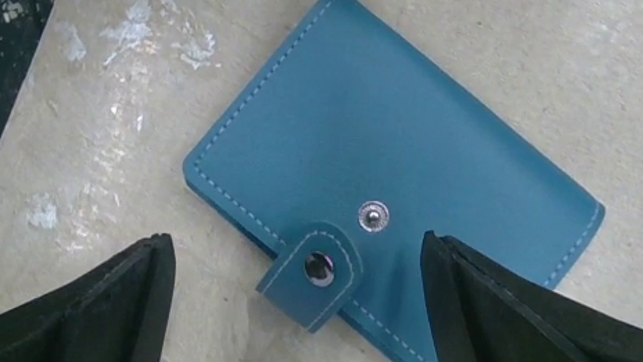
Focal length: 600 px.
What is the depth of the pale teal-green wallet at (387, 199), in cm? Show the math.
Physical size: about 8.2 cm
Edge pixels: (290, 315), (474, 97)
Size in the image = sqrt((474 - 290)^2 + (315 - 97)^2) = 285 px
Distance from the camera = focal length * physical size / size in the image = 600 * 8.2 / 285 = 17.3 cm
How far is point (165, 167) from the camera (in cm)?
19.9
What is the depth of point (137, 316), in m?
0.111
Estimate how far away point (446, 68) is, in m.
0.195
